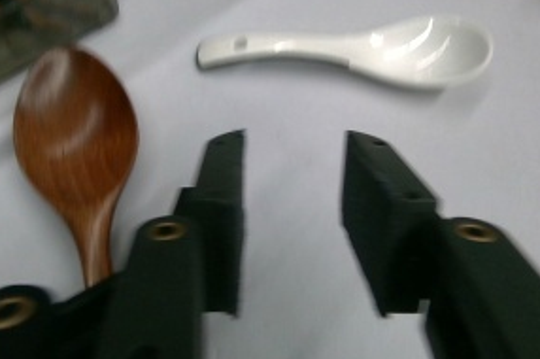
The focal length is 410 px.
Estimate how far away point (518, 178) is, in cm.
17.7
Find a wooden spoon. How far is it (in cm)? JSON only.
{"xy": [76, 131], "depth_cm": 14.7}
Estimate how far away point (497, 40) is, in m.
0.229
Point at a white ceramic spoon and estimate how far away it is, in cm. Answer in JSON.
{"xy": [429, 51], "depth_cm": 19.7}
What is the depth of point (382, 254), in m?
0.079
